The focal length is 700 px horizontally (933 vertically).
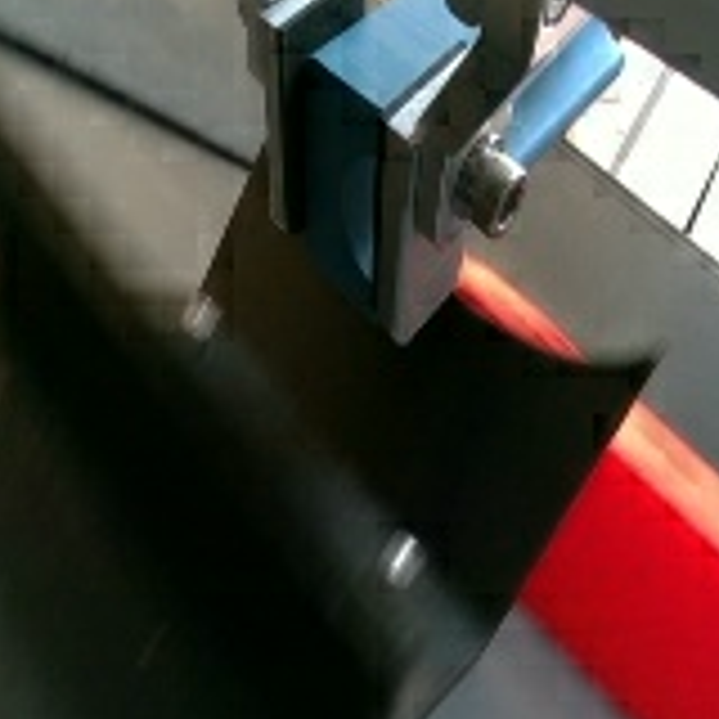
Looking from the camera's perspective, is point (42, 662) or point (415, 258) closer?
point (42, 662)

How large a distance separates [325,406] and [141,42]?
26.0cm

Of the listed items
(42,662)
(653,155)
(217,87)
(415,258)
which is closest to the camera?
(42,662)

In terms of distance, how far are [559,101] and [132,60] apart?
292mm

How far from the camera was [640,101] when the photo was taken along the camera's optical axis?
69.8 centimetres

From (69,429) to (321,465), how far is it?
0.075 meters

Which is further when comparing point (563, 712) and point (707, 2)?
point (563, 712)

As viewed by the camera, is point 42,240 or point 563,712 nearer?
point 42,240

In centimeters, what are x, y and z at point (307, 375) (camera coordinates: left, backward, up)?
(1.5, -20.5, -0.4)

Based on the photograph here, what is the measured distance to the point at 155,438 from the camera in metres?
0.117

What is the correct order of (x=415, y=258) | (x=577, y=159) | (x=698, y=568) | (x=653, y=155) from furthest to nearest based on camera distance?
1. (x=653, y=155)
2. (x=577, y=159)
3. (x=698, y=568)
4. (x=415, y=258)

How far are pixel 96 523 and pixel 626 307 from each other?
1.722 ft

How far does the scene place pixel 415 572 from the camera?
18.1 centimetres

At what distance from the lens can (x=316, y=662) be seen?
4.24 inches

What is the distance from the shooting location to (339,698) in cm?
10.6

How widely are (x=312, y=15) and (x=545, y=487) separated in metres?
0.101

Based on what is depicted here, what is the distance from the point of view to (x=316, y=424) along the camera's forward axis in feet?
0.667

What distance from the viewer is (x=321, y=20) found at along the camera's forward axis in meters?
0.133

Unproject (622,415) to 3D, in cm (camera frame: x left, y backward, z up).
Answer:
(-6.2, -16.8, -1.0)

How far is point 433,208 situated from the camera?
0.398ft

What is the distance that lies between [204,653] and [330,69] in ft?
0.271

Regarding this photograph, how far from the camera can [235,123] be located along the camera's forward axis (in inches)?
18.27

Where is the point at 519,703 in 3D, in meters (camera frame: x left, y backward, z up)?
(-0.041, -0.181, -0.067)
